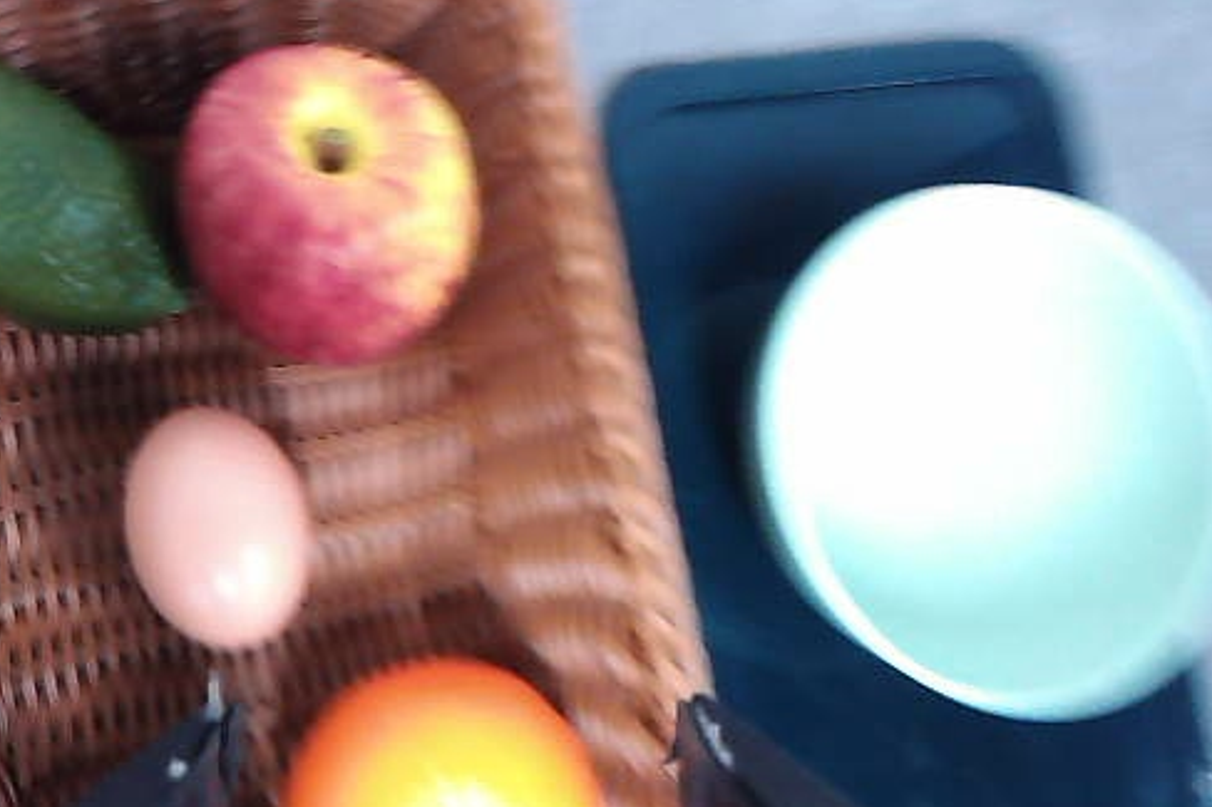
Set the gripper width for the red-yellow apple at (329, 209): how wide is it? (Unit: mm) Somewhere near 69 mm.
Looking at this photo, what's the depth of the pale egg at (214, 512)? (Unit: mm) 267 mm, roughly.
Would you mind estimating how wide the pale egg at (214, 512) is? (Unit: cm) I'd put it at 4.4 cm.
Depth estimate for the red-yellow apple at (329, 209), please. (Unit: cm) I'd say 24.8 cm.
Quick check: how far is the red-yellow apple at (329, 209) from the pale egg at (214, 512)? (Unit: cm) ~7.6 cm
